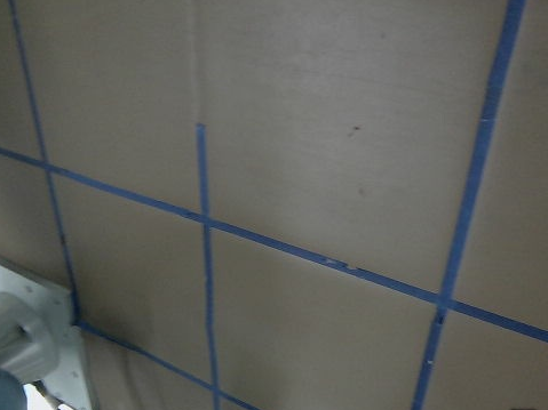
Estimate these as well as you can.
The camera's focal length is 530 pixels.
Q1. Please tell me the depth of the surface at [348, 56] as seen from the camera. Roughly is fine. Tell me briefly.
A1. 39 cm.

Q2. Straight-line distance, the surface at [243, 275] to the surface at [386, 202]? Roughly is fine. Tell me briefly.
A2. 19 cm or so.

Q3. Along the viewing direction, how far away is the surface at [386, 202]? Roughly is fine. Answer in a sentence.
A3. The surface at [386, 202] sits about 42 cm away.

